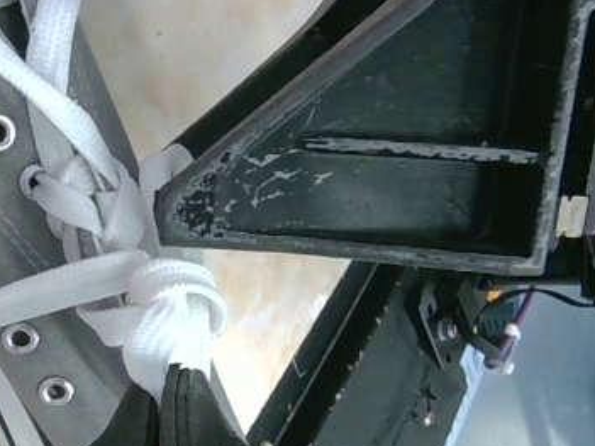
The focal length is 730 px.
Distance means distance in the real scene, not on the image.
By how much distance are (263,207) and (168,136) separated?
5.04 inches

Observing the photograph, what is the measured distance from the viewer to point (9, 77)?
15.1 centimetres

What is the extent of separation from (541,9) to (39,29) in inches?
4.20

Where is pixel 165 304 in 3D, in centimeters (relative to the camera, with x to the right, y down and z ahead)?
(-2.8, 1.7, 15.1)

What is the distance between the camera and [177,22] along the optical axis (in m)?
0.285

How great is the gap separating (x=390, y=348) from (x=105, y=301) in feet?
0.893

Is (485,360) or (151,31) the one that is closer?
(151,31)

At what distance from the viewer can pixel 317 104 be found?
0.523 feet

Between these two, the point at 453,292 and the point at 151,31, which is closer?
the point at 151,31

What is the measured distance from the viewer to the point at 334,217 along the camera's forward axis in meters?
0.165

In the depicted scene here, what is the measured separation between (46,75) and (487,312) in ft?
1.315

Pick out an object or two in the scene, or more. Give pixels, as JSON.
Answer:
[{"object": "white lace", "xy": [73, 175]}]

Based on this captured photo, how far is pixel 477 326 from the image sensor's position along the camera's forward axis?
490mm

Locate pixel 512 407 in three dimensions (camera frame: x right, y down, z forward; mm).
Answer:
(160, 141, 580)

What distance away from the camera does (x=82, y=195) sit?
0.544ft

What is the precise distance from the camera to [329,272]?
372 mm

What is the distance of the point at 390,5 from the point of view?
15.6 centimetres

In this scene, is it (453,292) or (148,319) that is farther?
(453,292)
